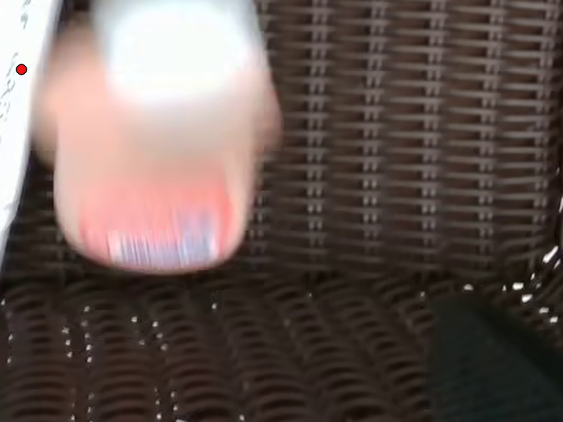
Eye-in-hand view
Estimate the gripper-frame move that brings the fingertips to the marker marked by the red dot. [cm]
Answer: left by 5, then up by 1, then forward by 11
